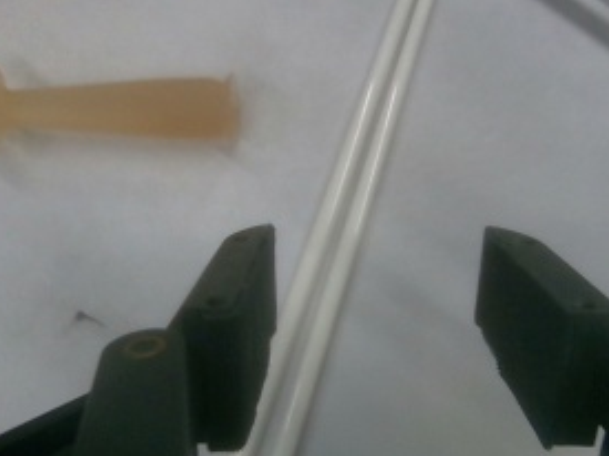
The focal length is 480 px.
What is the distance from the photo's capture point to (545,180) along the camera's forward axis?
15.0cm

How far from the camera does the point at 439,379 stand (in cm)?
14.8

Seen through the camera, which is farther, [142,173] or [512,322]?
[142,173]

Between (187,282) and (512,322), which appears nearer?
(512,322)

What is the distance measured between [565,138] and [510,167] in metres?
0.02

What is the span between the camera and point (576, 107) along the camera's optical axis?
15.1cm

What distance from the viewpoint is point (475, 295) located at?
149 mm

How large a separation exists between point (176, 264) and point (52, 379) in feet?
0.17

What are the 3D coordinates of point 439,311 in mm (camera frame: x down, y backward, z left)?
(26, -149, -43)

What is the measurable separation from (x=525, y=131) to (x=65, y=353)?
16.2 cm

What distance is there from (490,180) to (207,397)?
115 millimetres

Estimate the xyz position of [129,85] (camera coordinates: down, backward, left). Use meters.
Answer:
(-0.042, -0.146, 0.052)

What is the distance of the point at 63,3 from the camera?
0.16 metres

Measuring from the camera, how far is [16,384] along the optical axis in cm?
15.3

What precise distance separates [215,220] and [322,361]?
0.182 feet

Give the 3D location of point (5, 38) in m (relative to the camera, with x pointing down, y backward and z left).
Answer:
(-0.061, -0.161, 0.096)

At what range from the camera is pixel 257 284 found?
0.09m

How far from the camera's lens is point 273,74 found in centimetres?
15.6

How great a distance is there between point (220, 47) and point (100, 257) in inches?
3.04

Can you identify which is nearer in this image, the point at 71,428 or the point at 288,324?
the point at 71,428

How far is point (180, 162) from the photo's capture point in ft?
0.51
